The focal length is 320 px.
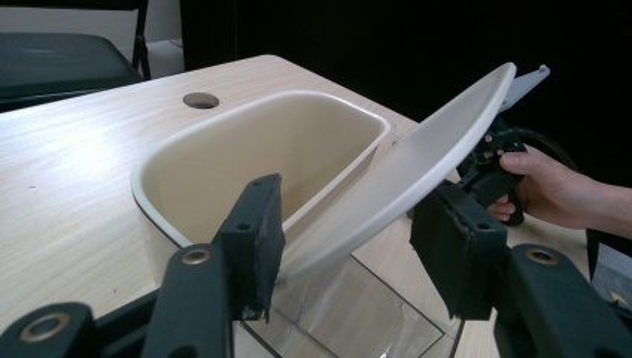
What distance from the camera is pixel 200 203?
0.600ft

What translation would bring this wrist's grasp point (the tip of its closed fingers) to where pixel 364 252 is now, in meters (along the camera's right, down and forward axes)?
(0.037, 0.063, 0.197)

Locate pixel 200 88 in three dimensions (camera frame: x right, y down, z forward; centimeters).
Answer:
(-17.6, -13.8, 49.0)

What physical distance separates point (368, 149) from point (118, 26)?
1678mm

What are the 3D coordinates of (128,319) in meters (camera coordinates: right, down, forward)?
(-0.036, 0.027, 0.062)

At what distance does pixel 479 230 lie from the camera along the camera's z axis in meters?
0.070

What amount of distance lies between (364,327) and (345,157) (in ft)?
0.438

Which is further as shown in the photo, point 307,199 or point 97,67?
point 97,67

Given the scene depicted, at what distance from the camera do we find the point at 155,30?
5.542ft

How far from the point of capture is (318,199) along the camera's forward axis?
0.144 metres

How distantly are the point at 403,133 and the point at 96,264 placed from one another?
433mm

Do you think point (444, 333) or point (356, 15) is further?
point (356, 15)

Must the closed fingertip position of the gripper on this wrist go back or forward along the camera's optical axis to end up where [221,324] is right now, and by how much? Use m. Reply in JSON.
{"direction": "back", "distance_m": 0.062}

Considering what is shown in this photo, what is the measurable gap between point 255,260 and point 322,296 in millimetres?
207

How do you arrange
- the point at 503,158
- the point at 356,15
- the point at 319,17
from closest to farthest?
the point at 503,158 < the point at 356,15 < the point at 319,17

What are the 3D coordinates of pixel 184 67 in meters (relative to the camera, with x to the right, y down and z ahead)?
(-0.670, -0.564, 1.632)

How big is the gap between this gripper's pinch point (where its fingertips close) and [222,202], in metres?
0.110

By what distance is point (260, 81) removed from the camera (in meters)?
0.555

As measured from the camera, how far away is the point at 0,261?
230 millimetres

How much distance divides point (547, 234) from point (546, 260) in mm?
410

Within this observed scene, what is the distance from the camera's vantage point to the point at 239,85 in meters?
0.524

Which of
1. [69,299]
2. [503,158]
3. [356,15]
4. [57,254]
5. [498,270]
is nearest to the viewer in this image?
[498,270]

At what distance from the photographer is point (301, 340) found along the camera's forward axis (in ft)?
0.766

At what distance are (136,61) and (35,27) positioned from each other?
57.9 cm

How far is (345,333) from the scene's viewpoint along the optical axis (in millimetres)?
245

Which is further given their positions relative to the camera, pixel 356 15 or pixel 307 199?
pixel 356 15

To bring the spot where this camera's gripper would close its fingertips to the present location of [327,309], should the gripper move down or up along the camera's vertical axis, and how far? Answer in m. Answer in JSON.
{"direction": "down", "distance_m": 0.096}
